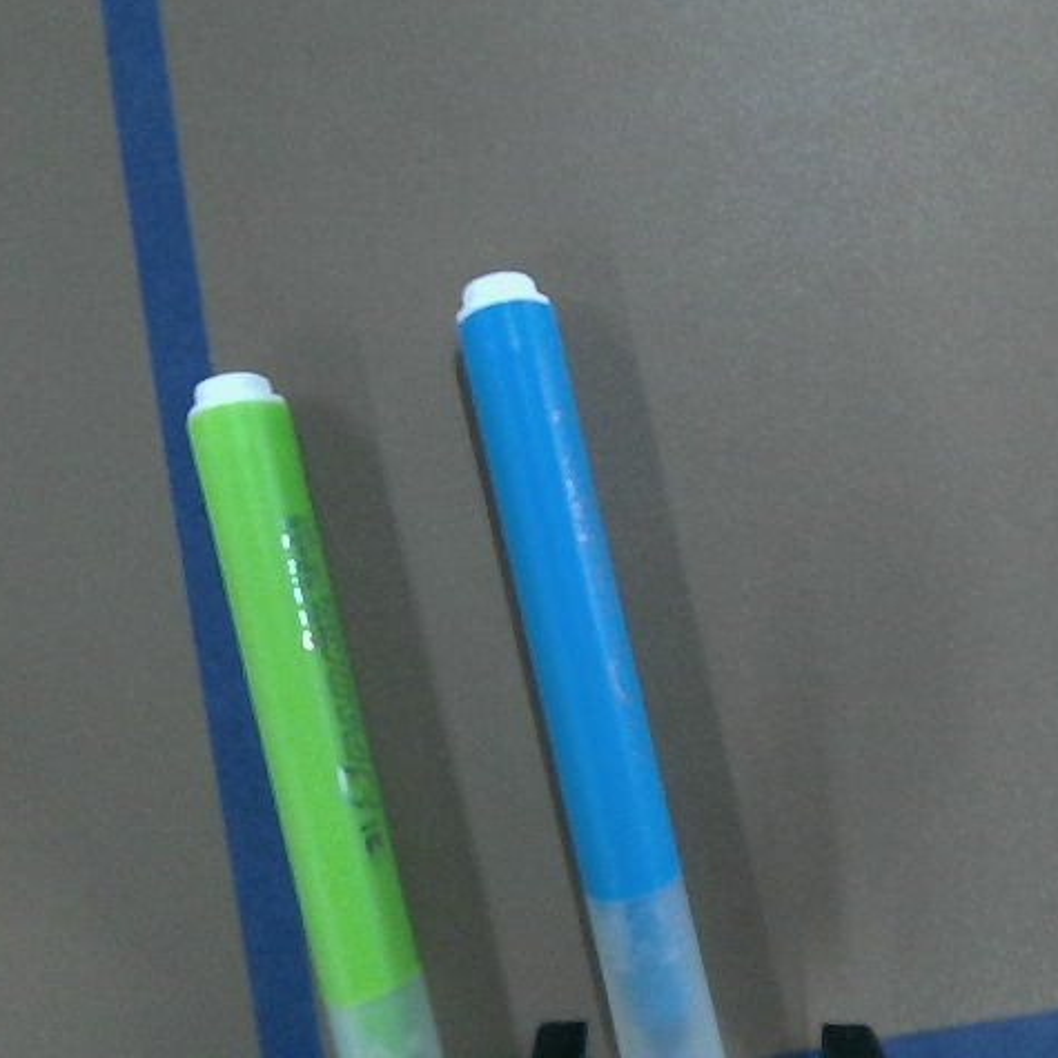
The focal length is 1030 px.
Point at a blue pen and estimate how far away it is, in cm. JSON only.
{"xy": [557, 555], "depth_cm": 15.7}
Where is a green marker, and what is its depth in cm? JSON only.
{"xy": [241, 424], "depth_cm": 16.0}
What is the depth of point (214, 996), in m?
0.17
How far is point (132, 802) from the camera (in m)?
0.17
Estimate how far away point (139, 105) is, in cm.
17.8
